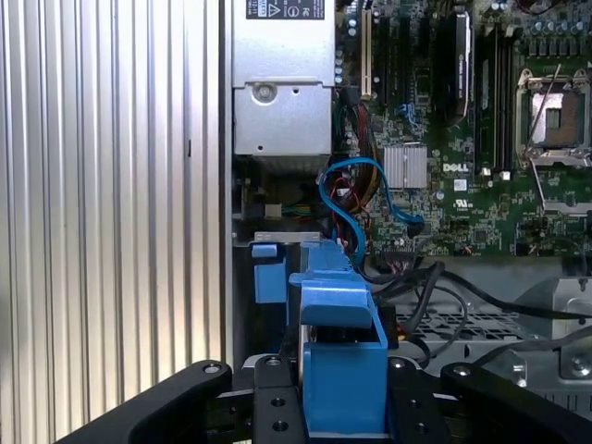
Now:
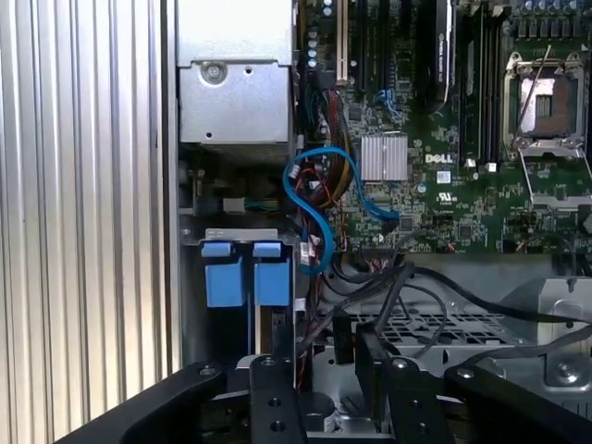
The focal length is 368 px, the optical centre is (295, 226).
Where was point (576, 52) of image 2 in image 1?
[583, 69]
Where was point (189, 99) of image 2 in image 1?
[242, 116]
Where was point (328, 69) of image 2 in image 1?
[352, 85]
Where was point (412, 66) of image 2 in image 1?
[430, 81]
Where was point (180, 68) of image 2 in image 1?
[235, 89]
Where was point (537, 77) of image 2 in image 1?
[548, 92]
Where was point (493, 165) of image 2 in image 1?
[507, 173]
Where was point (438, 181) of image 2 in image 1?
[455, 189]
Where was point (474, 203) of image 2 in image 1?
[488, 209]
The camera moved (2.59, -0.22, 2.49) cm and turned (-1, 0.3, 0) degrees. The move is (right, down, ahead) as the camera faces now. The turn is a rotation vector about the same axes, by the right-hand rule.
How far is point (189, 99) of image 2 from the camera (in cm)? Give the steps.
In image 1: (242, 116)
Lens distortion: small
Without the rotation = (242, 116) rotated by (1, -0.3, 0) degrees = (240, 109)
Parallax in x = 240 - 189 = 51 px
Pixels from centre = 240 - 295 = -55 px
Depth = (focal length · move right - pixels from centre · move ahead) / parallax = (368 · 2.59 - (-55) · 2.49) / 51 = (953.12 - (-136.95)) / 51 = 1090.07 / 51 = 21.4 cm
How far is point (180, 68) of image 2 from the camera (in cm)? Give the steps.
In image 1: (235, 89)
Lens distortion: small
Without the rotation = (235, 89) rotated by (1, -0.3, 0) degrees = (233, 82)
Parallax in x = 233 - 180 = 53 px
Pixels from centre = 233 - 295 = -62 px
Depth = (focal length · move right - pixels from centre · move ahead) / parallax = (368 · 2.59 - (-62) · 2.49) / 53 = (953.12 - (-154.38)) / 53 = 1107.5 / 53 = 20.9 cm
